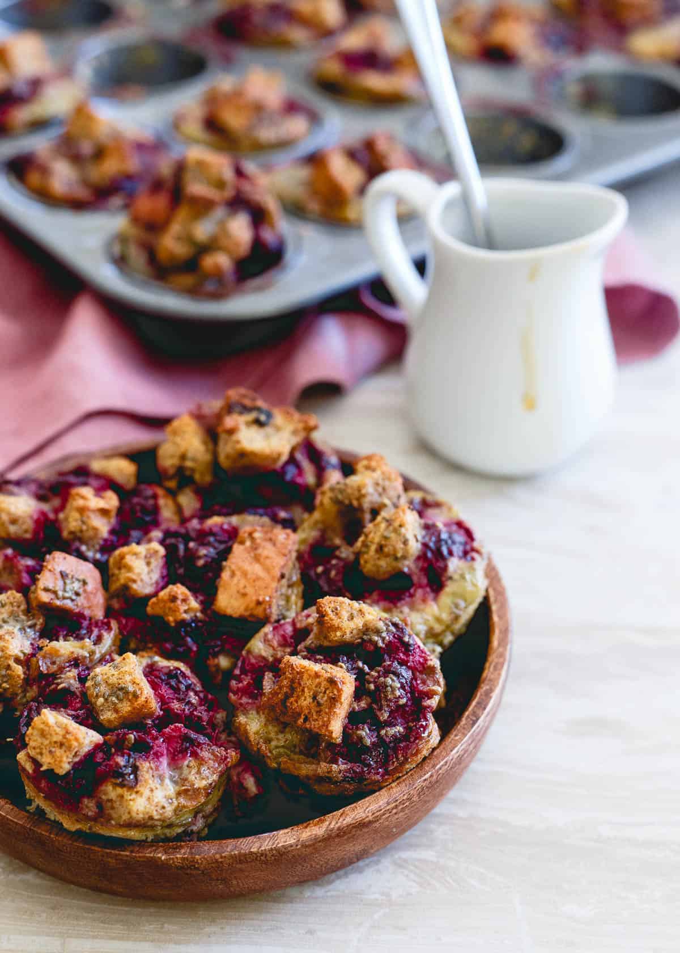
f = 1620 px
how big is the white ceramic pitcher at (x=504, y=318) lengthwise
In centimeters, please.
Around 9.7 cm, longest side.
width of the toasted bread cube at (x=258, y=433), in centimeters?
About 2.9 cm across.
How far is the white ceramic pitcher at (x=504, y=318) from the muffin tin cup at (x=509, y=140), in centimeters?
About 25.1 cm apart.
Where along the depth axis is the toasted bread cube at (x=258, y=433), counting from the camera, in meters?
Looks like 0.465 m.
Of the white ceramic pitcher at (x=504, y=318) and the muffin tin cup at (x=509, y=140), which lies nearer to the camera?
The white ceramic pitcher.
